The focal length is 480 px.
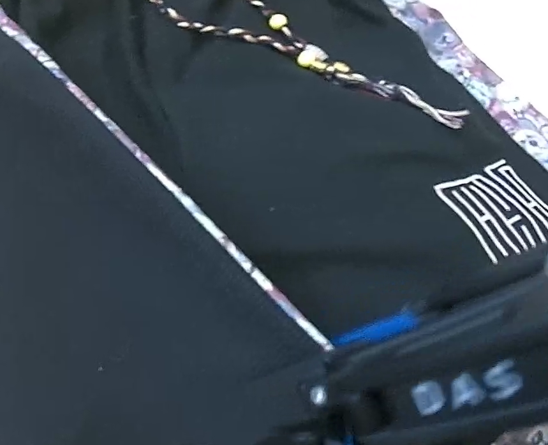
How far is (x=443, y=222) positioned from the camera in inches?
10.94

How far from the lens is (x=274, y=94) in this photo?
30.6 centimetres

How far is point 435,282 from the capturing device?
0.841ft

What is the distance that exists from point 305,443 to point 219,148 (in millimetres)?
207

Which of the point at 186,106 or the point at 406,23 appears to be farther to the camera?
the point at 406,23

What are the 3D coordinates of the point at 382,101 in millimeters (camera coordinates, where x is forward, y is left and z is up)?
(321, -73, 86)

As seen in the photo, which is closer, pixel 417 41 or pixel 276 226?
pixel 276 226

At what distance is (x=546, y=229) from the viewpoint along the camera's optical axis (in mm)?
287

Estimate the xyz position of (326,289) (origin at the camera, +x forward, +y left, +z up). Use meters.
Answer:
(0.244, -0.027, -0.035)

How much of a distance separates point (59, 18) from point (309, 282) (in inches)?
10.70

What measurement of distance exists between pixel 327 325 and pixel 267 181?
9.0 centimetres

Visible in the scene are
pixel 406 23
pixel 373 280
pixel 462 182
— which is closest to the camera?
pixel 373 280

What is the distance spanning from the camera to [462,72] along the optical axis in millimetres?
354

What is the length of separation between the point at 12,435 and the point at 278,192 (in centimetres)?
18.6

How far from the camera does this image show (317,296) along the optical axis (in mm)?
242

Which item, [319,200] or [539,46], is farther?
[539,46]

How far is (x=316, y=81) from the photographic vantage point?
0.32 metres

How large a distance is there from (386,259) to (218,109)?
0.14m

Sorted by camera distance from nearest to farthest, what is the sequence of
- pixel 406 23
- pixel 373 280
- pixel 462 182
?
pixel 373 280 → pixel 462 182 → pixel 406 23

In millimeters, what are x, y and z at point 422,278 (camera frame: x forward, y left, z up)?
(257, -83, -31)

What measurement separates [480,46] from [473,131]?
6.17 inches

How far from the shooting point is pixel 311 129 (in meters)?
0.30

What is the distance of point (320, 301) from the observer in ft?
0.79
